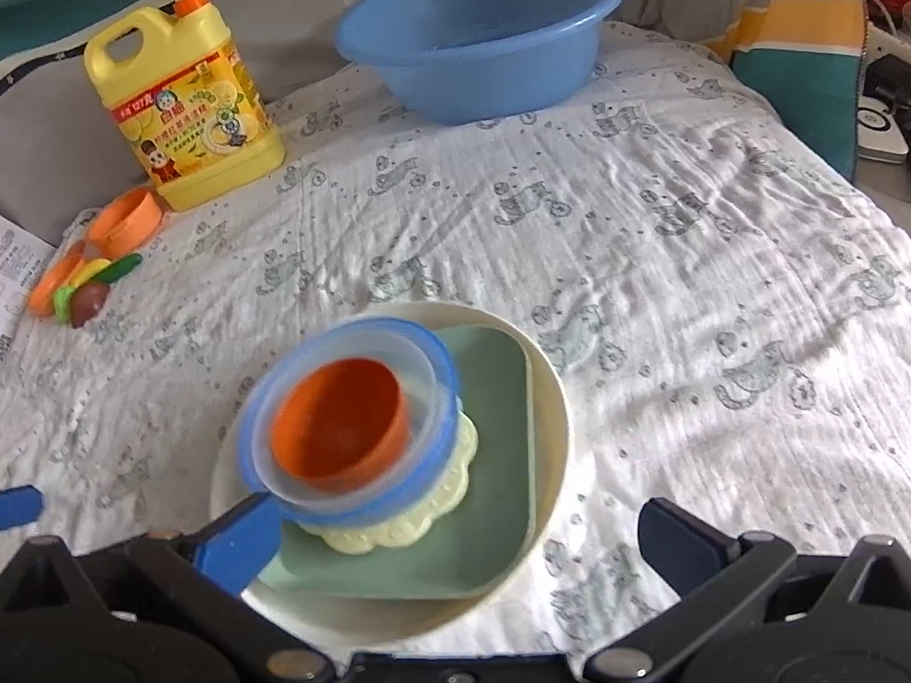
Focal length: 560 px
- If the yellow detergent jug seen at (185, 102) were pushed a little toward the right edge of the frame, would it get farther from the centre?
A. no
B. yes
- A
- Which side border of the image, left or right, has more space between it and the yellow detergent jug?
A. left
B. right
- B
